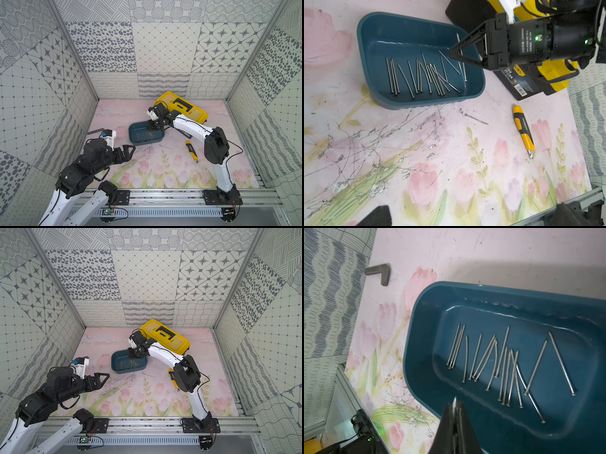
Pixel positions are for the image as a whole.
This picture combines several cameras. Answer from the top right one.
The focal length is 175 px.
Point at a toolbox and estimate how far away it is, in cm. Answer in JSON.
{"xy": [547, 72], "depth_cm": 42.8}
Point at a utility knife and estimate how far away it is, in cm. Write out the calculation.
Position in the image: (524, 132)
Endpoints: (514, 105), (533, 157)
Span in the image = √((533 - 514)² + (157 - 105)²) = 55 px
Real span ≈ 15.8 cm
Distance = focal length · real span / span in the image = 175 · 15.8 / 55 = 50.3 cm
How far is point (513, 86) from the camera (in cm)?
52.5
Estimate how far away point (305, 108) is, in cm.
26.8
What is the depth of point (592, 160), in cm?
76.3
